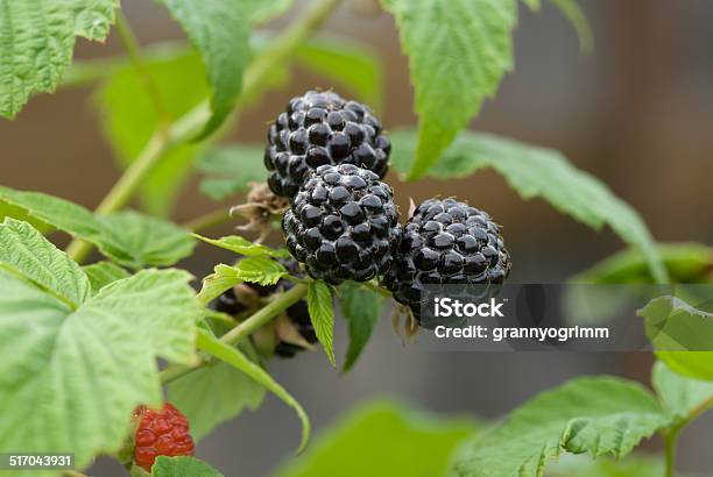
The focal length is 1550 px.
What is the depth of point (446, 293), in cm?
17.6
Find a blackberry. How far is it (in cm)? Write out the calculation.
Location: (446, 251)
Opposite edges: (383, 279), (499, 229)
Size in the image = √((499 − 383)² + (279 − 229)²) = 126 px
Physical size ≈ 1.4 cm
Distance from the camera = focal length × physical size ÷ size in the image = 1550 × 1.4 ÷ 126 = 17.2 cm
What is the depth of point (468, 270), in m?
0.176
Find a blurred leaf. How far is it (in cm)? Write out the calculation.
Location: (538, 183)
Opposite edges: (394, 132), (650, 234)
Size in the image = √((650 − 394)² + (234 − 132)²) = 276 px
Physical size ≈ 4.2 cm
Distance from the camera = focal length × physical size ÷ size in the image = 1550 × 4.2 ÷ 276 = 23.6 cm
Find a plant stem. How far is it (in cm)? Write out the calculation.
Location: (242, 329)
Opposite edges: (161, 382), (305, 287)
Size in the image = √((305 − 161)² + (382 − 287)²) = 173 px
Physical size ≈ 2.0 cm
Distance from the camera = focal length × physical size ÷ size in the image = 1550 × 2.0 ÷ 173 = 17.9 cm
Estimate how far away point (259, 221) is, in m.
0.194
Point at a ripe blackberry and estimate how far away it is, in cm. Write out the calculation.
Location: (323, 140)
Opposite edges: (265, 154), (381, 126)
Size in the image = √((381 − 265)² + (154 − 126)²) = 119 px
Physical size ≈ 1.4 cm
Distance from the camera = focal length × physical size ÷ size in the image = 1550 × 1.4 ÷ 119 = 18.2 cm
